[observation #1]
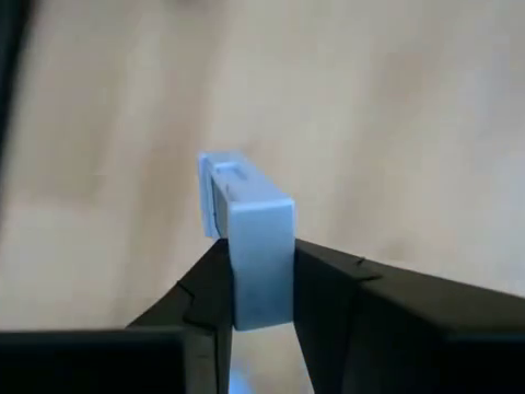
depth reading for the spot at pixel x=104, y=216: 19.7 cm
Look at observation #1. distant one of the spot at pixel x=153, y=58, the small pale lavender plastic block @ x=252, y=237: the spot at pixel x=153, y=58
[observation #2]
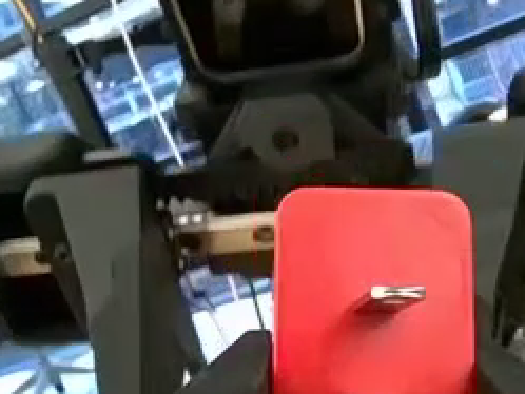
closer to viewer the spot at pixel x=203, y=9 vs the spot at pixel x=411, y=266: the spot at pixel x=411, y=266
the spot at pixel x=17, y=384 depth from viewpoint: 379.7 cm
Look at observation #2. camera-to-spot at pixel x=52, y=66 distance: 120.0 cm
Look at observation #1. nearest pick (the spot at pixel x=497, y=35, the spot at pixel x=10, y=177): the spot at pixel x=10, y=177
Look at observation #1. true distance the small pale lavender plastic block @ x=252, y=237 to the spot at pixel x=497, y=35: 25.4 cm
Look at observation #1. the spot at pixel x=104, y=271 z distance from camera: 20.1 cm
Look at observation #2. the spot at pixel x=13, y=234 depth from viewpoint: 18.9 cm
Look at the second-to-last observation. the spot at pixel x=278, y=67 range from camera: 21.1 cm
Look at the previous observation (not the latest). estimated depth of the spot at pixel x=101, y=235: 19.8 cm
